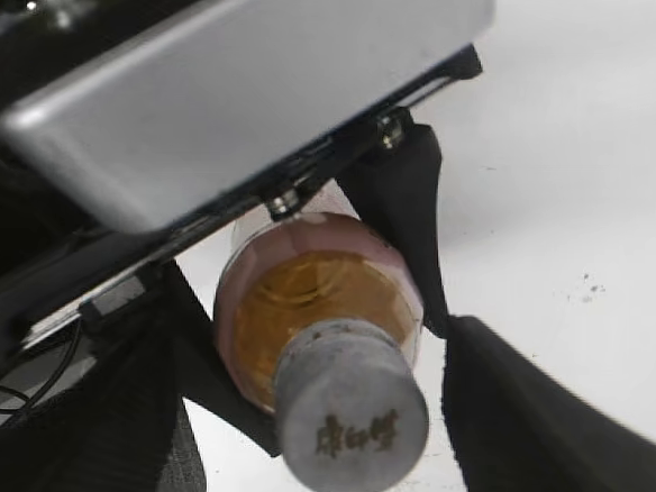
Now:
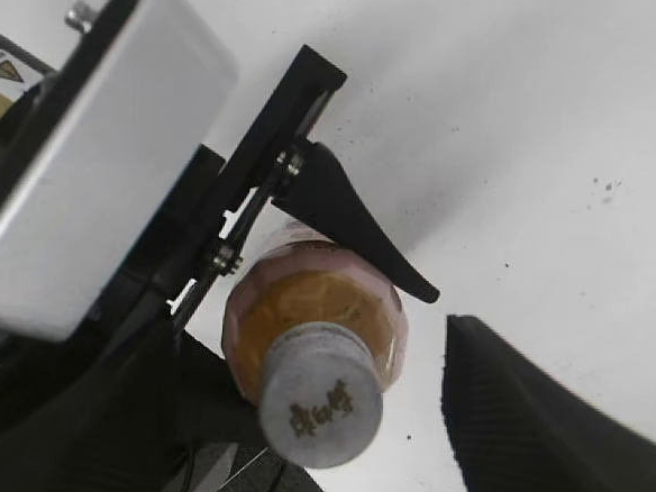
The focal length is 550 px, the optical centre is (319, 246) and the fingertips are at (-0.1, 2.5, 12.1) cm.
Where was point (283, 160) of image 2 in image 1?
[384, 126]
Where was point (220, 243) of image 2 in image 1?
[289, 186]
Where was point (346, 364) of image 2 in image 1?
[410, 396]
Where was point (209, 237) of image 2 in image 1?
[283, 176]
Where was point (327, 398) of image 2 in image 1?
[371, 423]
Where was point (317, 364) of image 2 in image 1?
[379, 382]
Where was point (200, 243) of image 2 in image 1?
[275, 177]
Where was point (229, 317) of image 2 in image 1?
[245, 266]
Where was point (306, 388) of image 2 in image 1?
[354, 402]
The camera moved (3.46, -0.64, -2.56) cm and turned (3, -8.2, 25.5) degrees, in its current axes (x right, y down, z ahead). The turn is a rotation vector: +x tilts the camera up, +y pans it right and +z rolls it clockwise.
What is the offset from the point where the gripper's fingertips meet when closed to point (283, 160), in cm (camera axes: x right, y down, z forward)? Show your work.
Same point in image 1: (384, 126)
Lens distortion: small
Corrected for the turn = (384, 126) rotated by (-3, 8.2, -25.5) degrees = (409, 119)
Disparity in x = 409 - 283 = 126 px
Pixels from centre = 409 - 319 = 90 px
Depth = (focal length * move right - pixels from centre * move ahead) / disparity = (550 * 3.46 - 90 * (-2.56)) / 126 = (1903 - (-230.4)) / 126 = 2133.4 / 126 = 16.9 cm
Right of the camera = (x - centre x) * depth / focal length = (283 - 319) * 16.9 / 550 = -1.1 cm
Down from the camera = (y - centre y) * depth / focal length = (160 - 246) * 16.9 / 550 = -2.6 cm
From the fingertips = (right, down, depth) - fingertips = (-1.1, -2.6, 16.9) - (-0.1, 2.5, 12.1) = (-1.0, -5.1, 4.8) cm
Between the fingers? no
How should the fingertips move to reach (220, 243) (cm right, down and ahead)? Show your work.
Same point in image 1: (289, 186)
Lens distortion: small
Corrected for the turn = (289, 186) rotated by (-3, 8.2, -25.5) degrees = (349, 216)
Disparity in x = 349 - 220 = 129 px
Pixels from centre = 349 - 319 = 30 px
Depth = (focal length * move right - pixels from centre * move ahead) / disparity = (550 * 3.46 - 30 * (-2.56)) / 129 = (1903 - (-76.8)) / 129 = 1979.8 / 129 = 15.3 cm
Right of the camera = (x - centre x) * depth / focal length = (220 - 319) * 15.3 / 550 = -2.8 cm
Down from the camera = (y - centre y) * depth / focal length = (243 - 246) * 15.3 / 550 = -0.1 cm
From the fingertips = (right, down, depth) - fingertips = (-2.8, -0.1, 15.3) - (-0.1, 2.5, 12.1) = (-2.7, -2.6, 3.2) cm
Between the fingers? no
